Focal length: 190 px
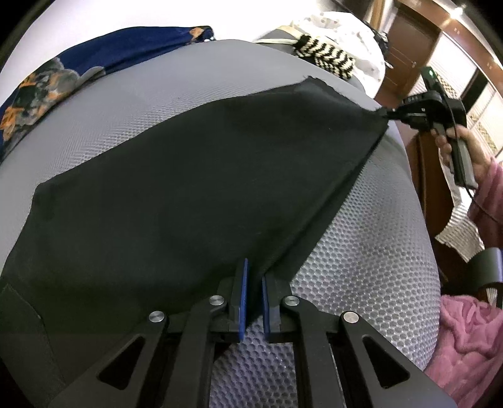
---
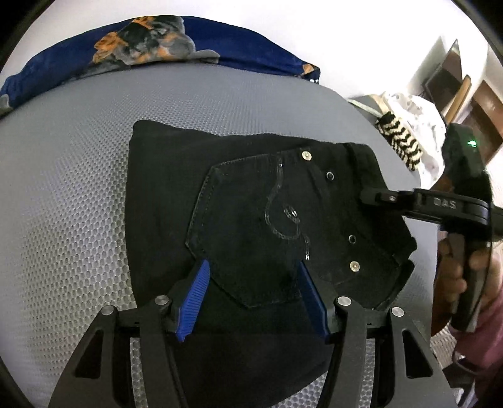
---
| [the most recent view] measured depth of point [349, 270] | 147 mm |
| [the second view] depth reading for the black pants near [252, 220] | 135 mm |
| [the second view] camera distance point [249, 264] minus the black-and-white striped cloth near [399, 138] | -475 mm |
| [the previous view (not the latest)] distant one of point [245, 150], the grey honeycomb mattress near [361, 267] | Point [245, 150] |
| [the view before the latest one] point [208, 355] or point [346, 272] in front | Point [208, 355] |
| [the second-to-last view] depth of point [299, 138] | 210 mm |
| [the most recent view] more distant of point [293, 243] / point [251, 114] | Point [251, 114] |
